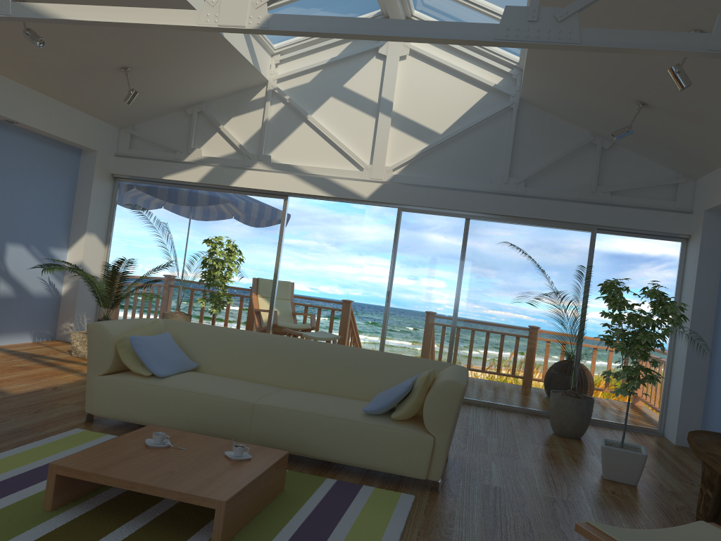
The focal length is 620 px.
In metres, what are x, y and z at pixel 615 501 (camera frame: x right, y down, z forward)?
(1.56, 1.41, 3.83)

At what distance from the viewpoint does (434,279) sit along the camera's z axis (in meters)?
6.68

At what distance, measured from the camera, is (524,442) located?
16.7ft

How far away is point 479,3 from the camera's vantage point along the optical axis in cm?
568

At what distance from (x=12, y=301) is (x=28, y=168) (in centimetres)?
137

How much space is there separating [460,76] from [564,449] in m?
3.96

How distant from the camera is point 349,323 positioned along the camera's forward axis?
8.97 m

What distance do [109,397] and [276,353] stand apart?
1122 mm

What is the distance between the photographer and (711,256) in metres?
5.80

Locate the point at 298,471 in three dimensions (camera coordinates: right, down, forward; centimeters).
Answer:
(-36, 116, 360)

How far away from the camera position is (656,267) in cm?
629

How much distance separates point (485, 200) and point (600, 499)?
344 cm

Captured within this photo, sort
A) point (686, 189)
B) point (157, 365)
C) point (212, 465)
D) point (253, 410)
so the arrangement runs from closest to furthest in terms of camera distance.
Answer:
1. point (212, 465)
2. point (253, 410)
3. point (157, 365)
4. point (686, 189)

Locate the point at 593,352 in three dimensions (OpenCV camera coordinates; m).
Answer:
(2.38, 0.84, 6.37)

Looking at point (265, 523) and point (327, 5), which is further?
point (327, 5)

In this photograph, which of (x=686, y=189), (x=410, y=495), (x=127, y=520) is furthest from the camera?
(x=686, y=189)

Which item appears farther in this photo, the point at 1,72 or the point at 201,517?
the point at 1,72

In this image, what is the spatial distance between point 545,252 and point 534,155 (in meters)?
1.03

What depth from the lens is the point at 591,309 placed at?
6398 mm

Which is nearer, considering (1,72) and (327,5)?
(1,72)

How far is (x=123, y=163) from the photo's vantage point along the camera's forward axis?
7.39 meters

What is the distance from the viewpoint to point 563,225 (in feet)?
21.0

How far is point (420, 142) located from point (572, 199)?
66.9 inches
